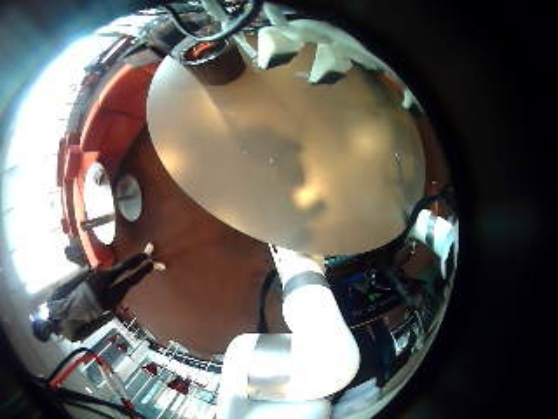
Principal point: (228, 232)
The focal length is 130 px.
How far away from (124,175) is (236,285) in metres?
1.980

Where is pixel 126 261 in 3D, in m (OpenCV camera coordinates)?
(-1.164, 0.330, 1.266)

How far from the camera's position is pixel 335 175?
187 mm

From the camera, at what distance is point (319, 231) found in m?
0.229

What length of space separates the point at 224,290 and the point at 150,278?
123.4 cm

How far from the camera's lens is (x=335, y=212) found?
0.207 m

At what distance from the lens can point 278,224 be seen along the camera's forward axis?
253 mm

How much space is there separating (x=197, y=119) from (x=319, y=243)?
377 millimetres

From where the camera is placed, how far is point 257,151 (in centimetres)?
22.0

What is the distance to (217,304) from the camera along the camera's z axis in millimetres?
1514

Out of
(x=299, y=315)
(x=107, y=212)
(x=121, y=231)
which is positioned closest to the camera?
(x=299, y=315)

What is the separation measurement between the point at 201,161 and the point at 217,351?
310.0cm

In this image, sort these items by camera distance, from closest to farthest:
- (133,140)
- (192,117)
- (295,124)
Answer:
(295,124)
(192,117)
(133,140)

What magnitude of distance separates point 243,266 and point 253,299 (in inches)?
17.37

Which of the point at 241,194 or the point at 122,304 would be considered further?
the point at 122,304

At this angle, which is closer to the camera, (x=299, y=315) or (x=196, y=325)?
(x=299, y=315)

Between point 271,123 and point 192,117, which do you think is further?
point 192,117

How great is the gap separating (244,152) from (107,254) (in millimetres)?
2753

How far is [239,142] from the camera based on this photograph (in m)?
0.224

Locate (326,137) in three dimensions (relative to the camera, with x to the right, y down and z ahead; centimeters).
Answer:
(18.8, -17.9, 16.8)

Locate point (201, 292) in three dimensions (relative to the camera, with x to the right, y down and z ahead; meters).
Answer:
(-0.315, 0.748, 1.527)

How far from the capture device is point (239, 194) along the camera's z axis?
25.8 cm

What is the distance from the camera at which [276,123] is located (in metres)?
0.191
